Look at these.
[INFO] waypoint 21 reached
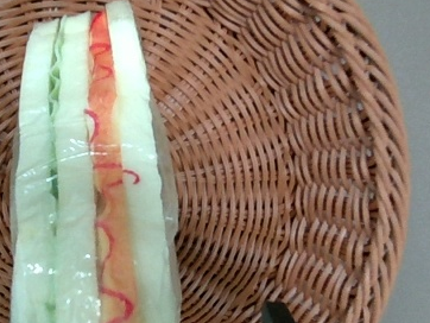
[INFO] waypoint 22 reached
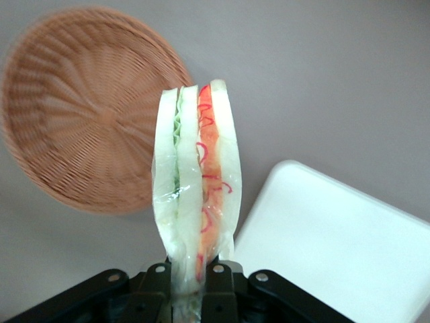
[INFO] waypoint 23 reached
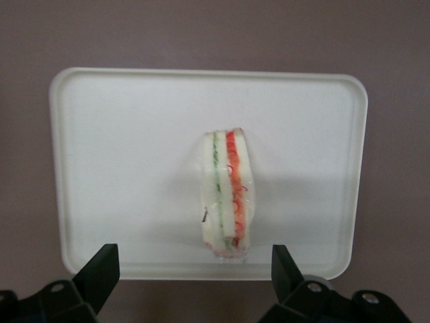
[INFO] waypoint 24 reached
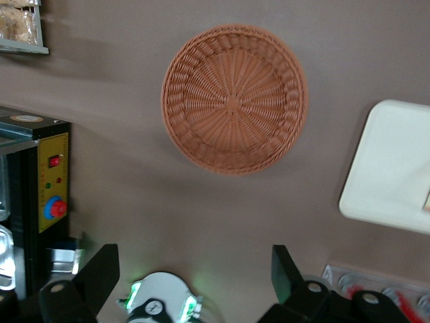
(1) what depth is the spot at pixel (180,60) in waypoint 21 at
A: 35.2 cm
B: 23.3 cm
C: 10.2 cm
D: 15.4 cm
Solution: B
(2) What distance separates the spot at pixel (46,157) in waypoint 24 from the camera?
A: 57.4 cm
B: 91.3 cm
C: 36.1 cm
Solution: A
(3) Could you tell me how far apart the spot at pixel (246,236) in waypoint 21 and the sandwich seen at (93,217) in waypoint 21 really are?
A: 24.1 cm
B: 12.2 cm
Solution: B
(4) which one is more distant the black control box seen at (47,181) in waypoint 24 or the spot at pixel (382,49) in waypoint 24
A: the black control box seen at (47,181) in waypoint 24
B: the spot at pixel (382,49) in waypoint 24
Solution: A
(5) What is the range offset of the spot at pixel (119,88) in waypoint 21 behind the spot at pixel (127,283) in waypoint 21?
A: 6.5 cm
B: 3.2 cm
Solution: B
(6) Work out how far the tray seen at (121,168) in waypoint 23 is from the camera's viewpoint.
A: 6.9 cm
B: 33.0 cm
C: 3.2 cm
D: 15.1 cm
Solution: B
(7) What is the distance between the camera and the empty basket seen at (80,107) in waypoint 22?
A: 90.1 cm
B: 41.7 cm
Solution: B
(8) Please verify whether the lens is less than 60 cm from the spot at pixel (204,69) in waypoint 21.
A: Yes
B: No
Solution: A
